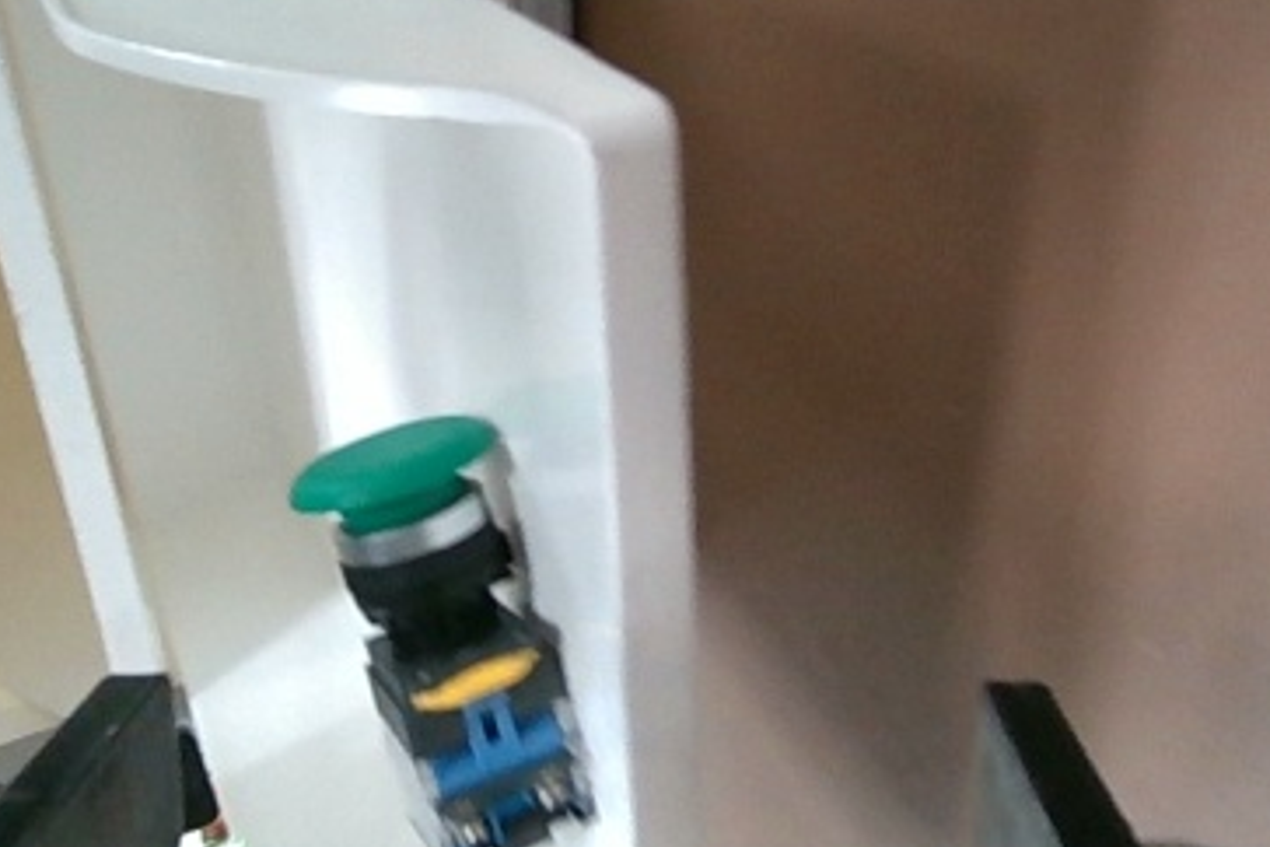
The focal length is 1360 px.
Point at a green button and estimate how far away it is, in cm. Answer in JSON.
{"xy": [383, 481], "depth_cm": 24.3}
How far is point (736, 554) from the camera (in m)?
0.366
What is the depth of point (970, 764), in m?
0.280
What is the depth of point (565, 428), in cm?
20.5
